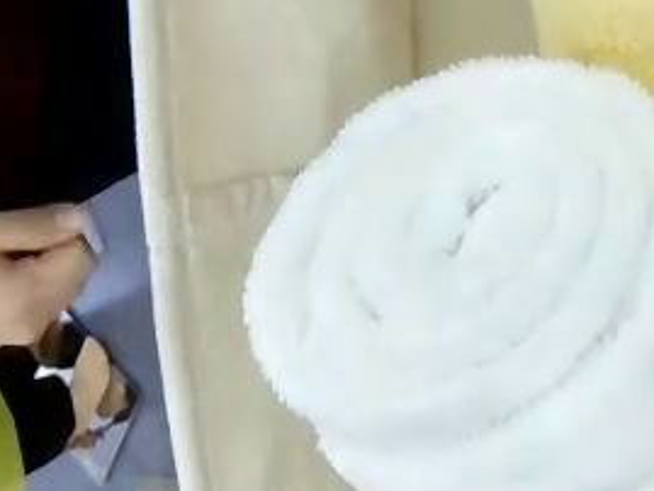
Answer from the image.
What's the z-distance of pixel x=633, y=475 from the camera? (Unit: m) Tell me briefly.
0.137 m, roughly.
what is distance between the white towel at x=502, y=312 and pixel x=633, y=475
(Unit: m) Answer in a sentence.
That's roughly 0.039 m.
Camera distance of pixel x=6, y=81? (Unit: m) Answer in a sentence.
It's about 0.501 m away.
